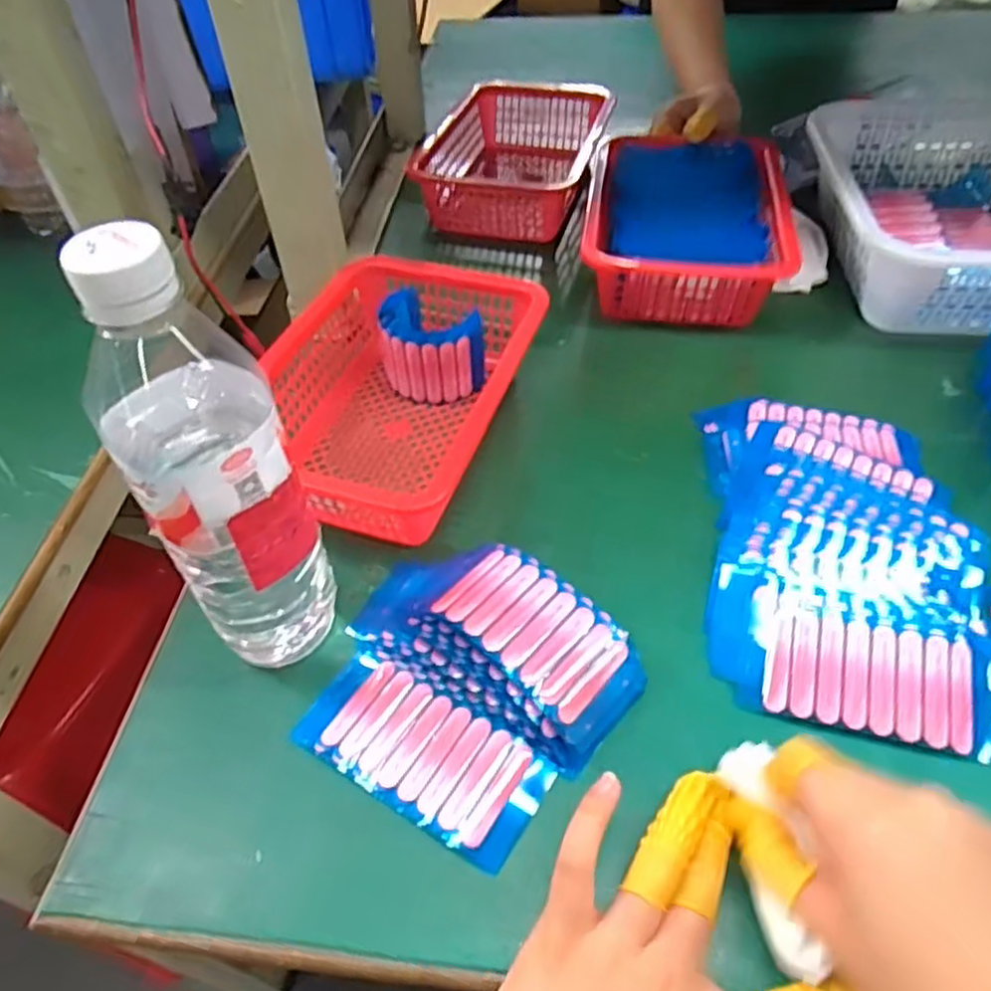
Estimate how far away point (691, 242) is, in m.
0.566
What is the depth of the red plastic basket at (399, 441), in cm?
47.1
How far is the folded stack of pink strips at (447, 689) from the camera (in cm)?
34.8
